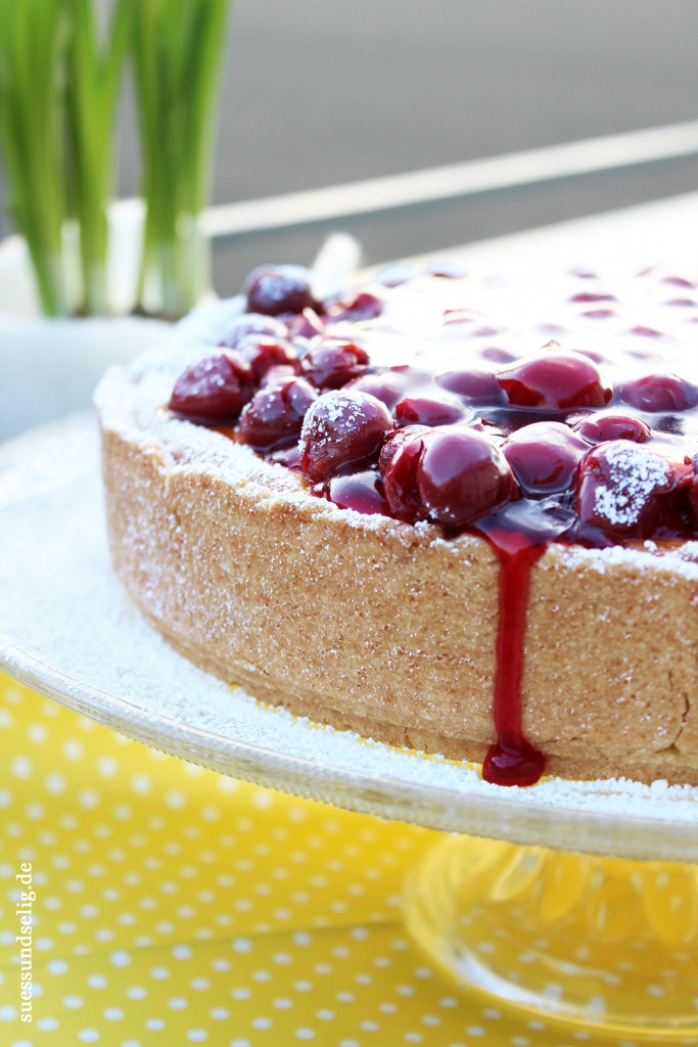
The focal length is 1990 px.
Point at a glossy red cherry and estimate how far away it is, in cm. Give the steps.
Pixel: (448, 478)
Opposite edges: (383, 481), (512, 473)
Size in the image = √((512 − 383)² + (481 − 473)²) = 129 px
Physical size ≈ 2.4 cm
Depth = focal length × physical size / size in the image = 1990 × 2.4 / 129 = 37.0 cm
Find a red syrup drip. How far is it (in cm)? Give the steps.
Pixel: (510, 663)
Opposite edges: (510, 784), (514, 531)
Size in the image = √((514 − 510)² + (784 − 531)²) = 253 px
Physical size ≈ 4.8 cm
Depth = focal length × physical size / size in the image = 1990 × 4.8 / 253 = 37.8 cm
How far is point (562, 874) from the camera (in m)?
0.463
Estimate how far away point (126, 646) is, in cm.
43.0
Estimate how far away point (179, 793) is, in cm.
50.2
